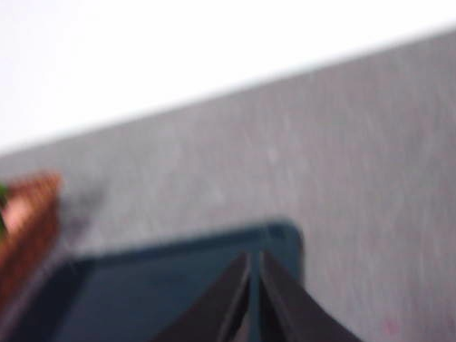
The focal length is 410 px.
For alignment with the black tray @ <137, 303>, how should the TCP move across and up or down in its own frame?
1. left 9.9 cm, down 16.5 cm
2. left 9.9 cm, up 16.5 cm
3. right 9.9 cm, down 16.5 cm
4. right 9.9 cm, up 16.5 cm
1
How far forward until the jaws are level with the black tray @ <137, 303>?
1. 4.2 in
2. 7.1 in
2
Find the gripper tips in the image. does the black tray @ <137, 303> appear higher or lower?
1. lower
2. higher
1
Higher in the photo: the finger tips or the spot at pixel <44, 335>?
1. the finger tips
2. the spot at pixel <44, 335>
1
